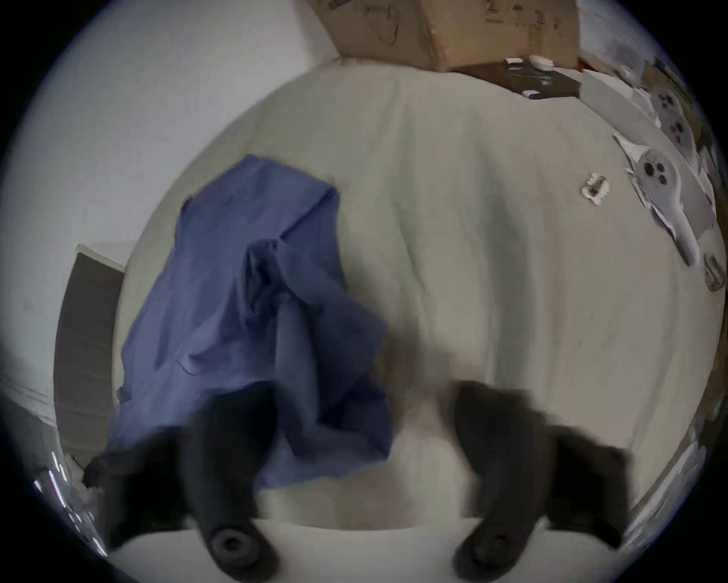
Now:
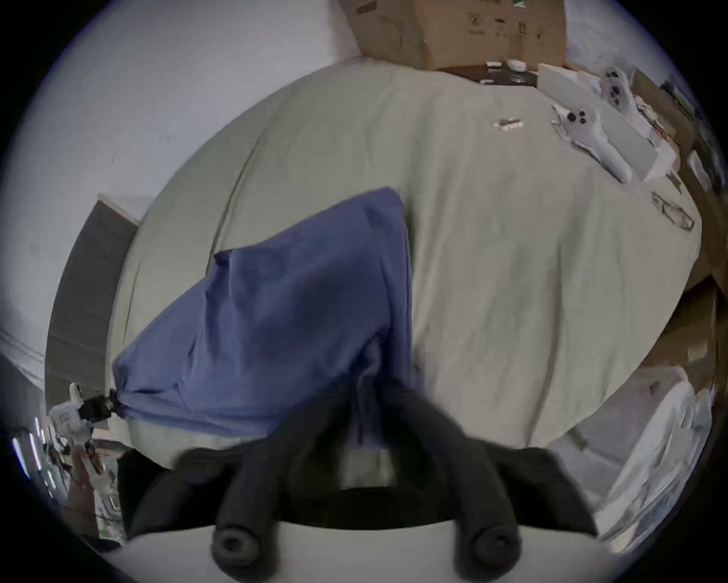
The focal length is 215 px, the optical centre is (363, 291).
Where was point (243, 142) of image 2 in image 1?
[213, 180]
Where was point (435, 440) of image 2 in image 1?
on the gripper
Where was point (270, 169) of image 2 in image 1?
hidden
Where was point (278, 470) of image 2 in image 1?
on the gripper
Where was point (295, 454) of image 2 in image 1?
on the gripper
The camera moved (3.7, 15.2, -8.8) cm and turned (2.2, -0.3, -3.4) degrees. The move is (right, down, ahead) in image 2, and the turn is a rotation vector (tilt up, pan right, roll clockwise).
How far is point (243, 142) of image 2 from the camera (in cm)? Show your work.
Same point in image 1: (213, 180)
Lens distortion: too large to triangulate
Estimated depth: about 36.6 cm
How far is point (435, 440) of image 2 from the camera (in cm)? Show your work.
Same point in image 1: it moves with the camera, so can't triangulate
Estimated depth: about 5.6 cm
